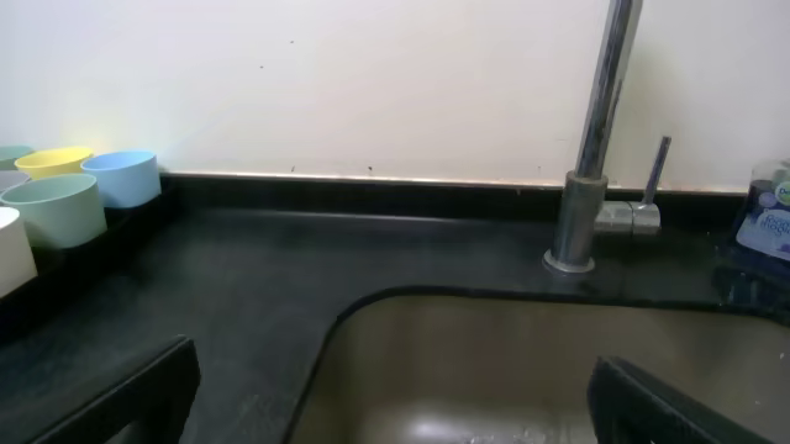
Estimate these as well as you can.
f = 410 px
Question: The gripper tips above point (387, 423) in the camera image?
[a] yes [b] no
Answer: [a]

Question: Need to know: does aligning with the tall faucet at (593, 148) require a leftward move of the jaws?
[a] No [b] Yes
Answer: [a]

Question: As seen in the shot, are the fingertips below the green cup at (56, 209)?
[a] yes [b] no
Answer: [a]

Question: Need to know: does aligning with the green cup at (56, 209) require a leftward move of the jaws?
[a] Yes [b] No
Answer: [a]

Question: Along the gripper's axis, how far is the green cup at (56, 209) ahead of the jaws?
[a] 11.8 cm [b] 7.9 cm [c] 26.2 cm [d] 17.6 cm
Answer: [c]

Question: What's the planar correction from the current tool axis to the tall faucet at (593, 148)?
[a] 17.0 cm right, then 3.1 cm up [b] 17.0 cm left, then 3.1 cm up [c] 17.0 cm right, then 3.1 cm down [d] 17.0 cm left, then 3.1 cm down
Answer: [c]

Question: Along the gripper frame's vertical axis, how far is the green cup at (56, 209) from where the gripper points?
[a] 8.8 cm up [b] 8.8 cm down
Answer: [b]

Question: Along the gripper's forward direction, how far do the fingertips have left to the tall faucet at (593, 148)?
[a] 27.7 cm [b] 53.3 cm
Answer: [a]

